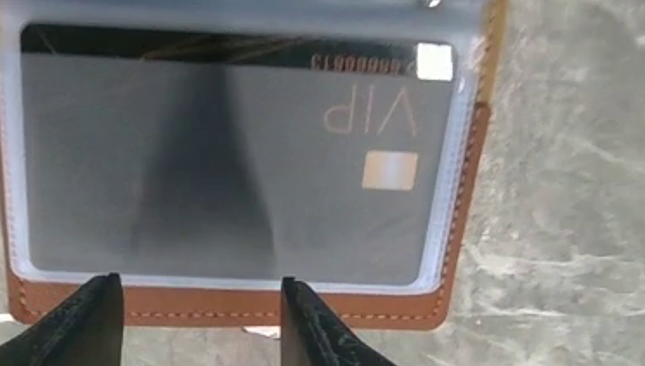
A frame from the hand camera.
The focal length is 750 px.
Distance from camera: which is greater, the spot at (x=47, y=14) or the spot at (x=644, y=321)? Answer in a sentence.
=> Of the spot at (x=47, y=14) and the spot at (x=644, y=321), the camera is farther from the spot at (x=644, y=321).
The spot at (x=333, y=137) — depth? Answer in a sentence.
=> The spot at (x=333, y=137) appears at a camera distance of 15.6 cm.
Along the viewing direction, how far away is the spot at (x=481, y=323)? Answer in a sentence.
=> In this image, the depth of the spot at (x=481, y=323) is roughly 19.0 cm.
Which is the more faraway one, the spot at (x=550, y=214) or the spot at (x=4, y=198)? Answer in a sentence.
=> In terms of distance to the camera, between the spot at (x=550, y=214) and the spot at (x=4, y=198) the larger belongs to the spot at (x=550, y=214).
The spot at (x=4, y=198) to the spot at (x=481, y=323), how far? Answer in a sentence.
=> The spot at (x=481, y=323) lies at a distance from the spot at (x=4, y=198) of about 11.7 cm.
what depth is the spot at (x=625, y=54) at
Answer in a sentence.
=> The distance between the camera and the spot at (x=625, y=54) comes out to 16.5 cm.
